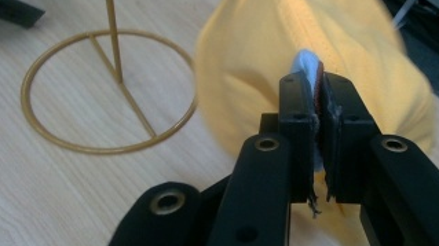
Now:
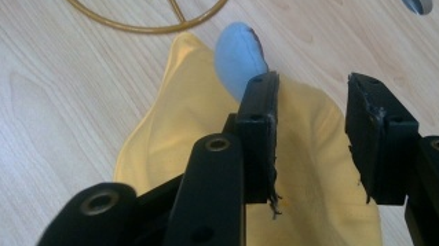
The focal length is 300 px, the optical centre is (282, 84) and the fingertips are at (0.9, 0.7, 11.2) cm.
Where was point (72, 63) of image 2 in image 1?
[40, 196]
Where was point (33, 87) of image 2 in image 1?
out of view
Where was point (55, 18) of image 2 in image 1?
[26, 153]
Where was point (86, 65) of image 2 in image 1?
[55, 195]
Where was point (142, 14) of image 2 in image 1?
[114, 135]
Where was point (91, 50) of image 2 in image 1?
[61, 178]
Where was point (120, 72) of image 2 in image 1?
[91, 196]
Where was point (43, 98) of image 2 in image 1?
[5, 241]
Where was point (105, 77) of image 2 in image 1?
[75, 205]
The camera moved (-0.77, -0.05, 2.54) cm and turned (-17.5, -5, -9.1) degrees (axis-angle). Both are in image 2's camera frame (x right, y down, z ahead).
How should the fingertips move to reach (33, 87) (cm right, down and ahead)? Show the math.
Match in image 1: out of view, so can't triangulate
Estimated depth ≈ 21.8 cm
Right of the camera ≈ -18.3 cm
Down from the camera ≈ 0.2 cm
From the fingertips = (right, down, depth) - fingertips = (-18.3, 0.2, 21.8) - (0.9, 0.7, 11.2) = (-19.2, -0.5, 10.6) cm
Between the fingers? no
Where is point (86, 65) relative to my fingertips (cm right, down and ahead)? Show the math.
Match in image 1: (55, 195)
Lens distortion: small
Without the rotation = (55, 195) rotated by (17.5, 5, 9.1) degrees = (96, 65)
Shift in x = 96 - 86 = 10 px
Pixels from centre = 96 - 282 = -186 px
Depth = (focal length · move right - pixels from centre · move ahead) / shift = (300 · (-0.77) - (-186) · 2.54) / 10 = (-231 - (-472.44)) / 10 = 241.44 / 10 = 24.1 cm
Right of the camera ≈ -16.0 cm
Down from the camera ≈ -1.6 cm
From the fingertips = (right, down, depth) - fingertips = (-16.0, -1.6, 24.1) - (0.9, 0.7, 11.2) = (-16.9, -2.3, 12.9) cm
Between the fingers? no
